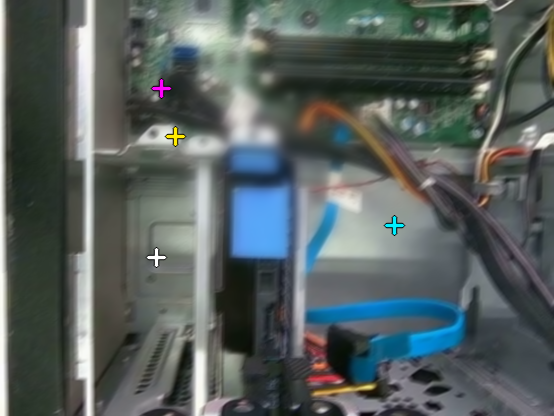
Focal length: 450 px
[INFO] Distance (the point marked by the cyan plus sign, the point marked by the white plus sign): 17 centimetres
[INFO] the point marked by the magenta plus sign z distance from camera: 27 centimetres
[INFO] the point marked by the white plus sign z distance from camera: 31 centimetres
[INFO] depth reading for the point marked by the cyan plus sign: 34 centimetres
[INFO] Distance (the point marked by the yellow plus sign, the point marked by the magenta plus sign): 12 centimetres
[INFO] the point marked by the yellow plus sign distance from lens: 16 centimetres
